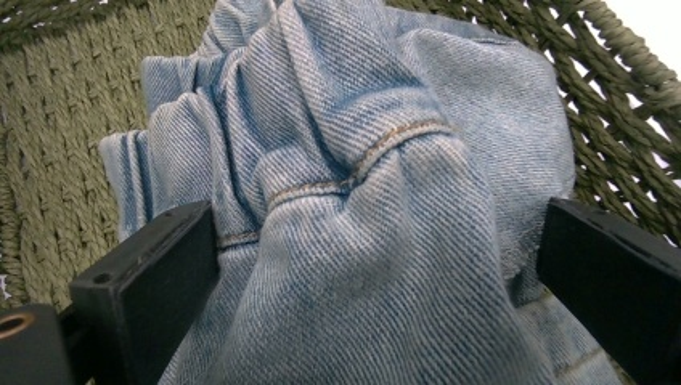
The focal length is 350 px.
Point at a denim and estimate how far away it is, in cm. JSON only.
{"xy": [358, 119], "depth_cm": 6.7}
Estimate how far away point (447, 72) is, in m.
0.102
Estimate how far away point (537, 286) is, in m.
0.088
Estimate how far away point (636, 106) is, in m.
0.114
